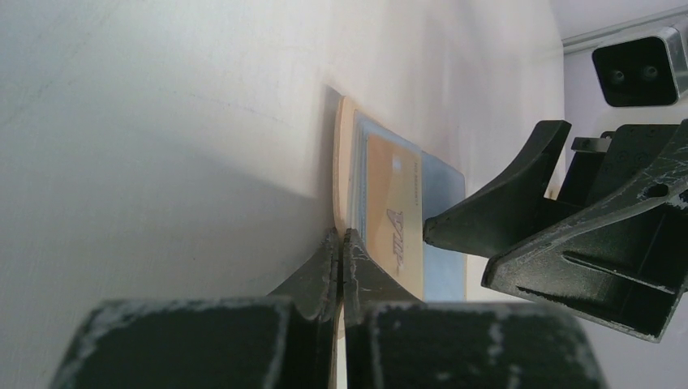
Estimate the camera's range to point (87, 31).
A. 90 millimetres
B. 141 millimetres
A. 90 millimetres
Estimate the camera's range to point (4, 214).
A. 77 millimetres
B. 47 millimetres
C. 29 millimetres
A. 77 millimetres
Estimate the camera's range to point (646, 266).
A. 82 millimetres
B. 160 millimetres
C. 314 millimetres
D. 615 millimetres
B. 160 millimetres
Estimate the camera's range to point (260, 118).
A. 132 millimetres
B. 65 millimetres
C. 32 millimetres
A. 132 millimetres
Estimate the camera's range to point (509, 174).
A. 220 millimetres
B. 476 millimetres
A. 220 millimetres
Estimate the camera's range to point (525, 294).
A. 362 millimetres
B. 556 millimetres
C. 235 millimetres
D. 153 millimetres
D. 153 millimetres
